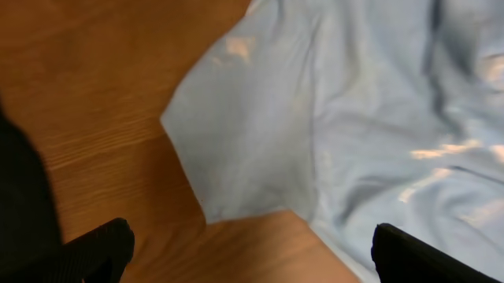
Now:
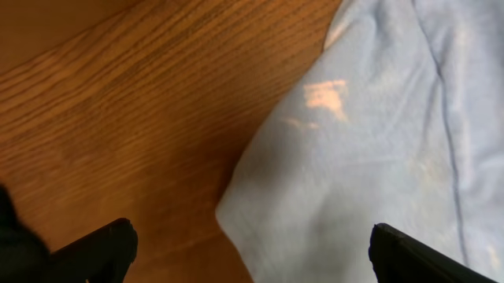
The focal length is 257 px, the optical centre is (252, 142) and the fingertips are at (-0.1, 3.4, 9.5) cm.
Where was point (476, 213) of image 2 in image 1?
[321, 130]
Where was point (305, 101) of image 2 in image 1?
[226, 48]
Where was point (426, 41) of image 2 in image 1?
[306, 22]
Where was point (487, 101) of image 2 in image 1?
[336, 64]
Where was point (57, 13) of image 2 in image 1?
out of view
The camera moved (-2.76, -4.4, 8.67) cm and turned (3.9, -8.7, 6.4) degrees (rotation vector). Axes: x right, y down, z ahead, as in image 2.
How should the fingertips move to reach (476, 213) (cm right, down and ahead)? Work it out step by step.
In image 1: (321, 130)
Lens distortion: small
Corrected for the turn = (321, 130) rotated by (-3.9, 8.7, -6.4) degrees = (364, 137)
Shift in x = 364 - 476 = -112 px
Pixels from centre = 364 - 252 = 112 px
Depth = (focal length * move right - pixels from centre * move ahead) / shift = (257 * (-2.76) - 112 * 8.67) / (-112) = (-709.32 - 971.04) / (-112) = -1680.36 / (-112) = 15.0 cm
Right of the camera ≈ 13.3 cm
Down from the camera ≈ 4.2 cm
From the fingertips = (right, down, depth) - fingertips = (13.3, 4.2, 15.0) - (-0.1, 3.4, 9.5) = (13.4, 0.8, 5.5) cm
If I closed now, would that point be between the fingertips? no
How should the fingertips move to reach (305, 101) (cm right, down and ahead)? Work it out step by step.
In image 1: (226, 48)
Lens distortion: small
Corrected for the turn = (226, 48) rotated by (-3.9, 8.7, -6.4) degrees = (256, 69)
Shift in x = 256 - 305 = -49 px
Pixels from centre = 256 - 252 = 4 px
Depth = (focal length * move right - pixels from centre * move ahead) / shift = (257 * (-2.76) - 4 * 8.67) / (-49) = (-709.32 - 34.68) / (-49) = -744 / (-49) = 15.2 cm
Right of the camera = (x - centre x) * depth / focal length = (305 - 252) * 15.2 / 257 = 3.1 cm
Down from the camera = (y - centre y) * depth / focal length = (101 - 142) * 15.2 / 257 = -2.4 cm
From the fingertips = (right, down, depth) - fingertips = (3.1, -2.4, 15.2) - (-0.1, 3.4, 9.5) = (3.2, -5.8, 5.7) cm
If I closed now, would that point be between the fingertips? no
